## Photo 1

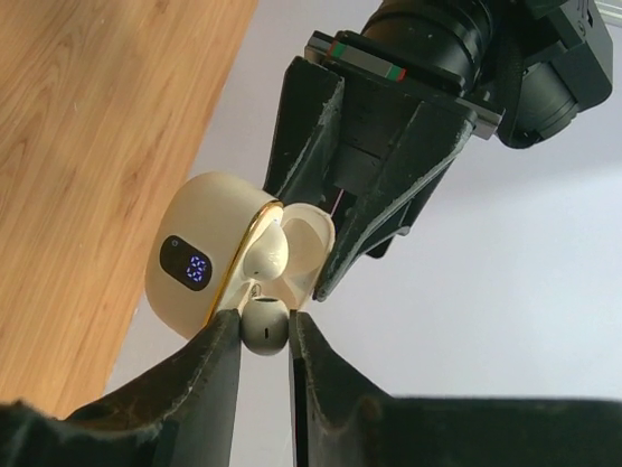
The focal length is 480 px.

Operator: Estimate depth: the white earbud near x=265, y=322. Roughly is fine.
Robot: about 14 cm
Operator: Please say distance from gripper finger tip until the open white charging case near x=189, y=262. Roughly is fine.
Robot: about 3 cm
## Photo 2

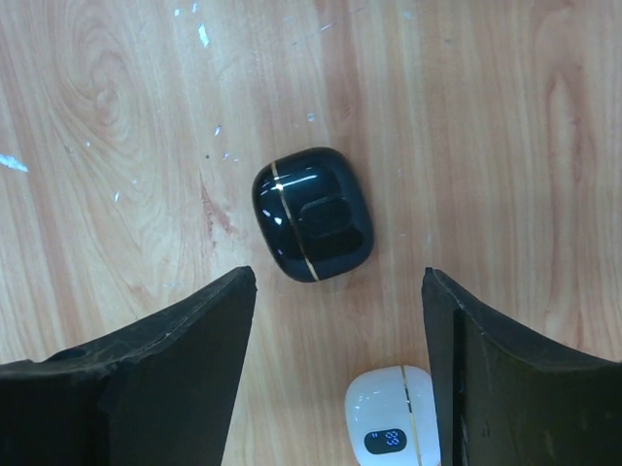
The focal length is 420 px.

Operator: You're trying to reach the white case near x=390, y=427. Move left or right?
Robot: right
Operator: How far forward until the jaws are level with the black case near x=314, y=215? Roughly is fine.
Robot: about 3 cm
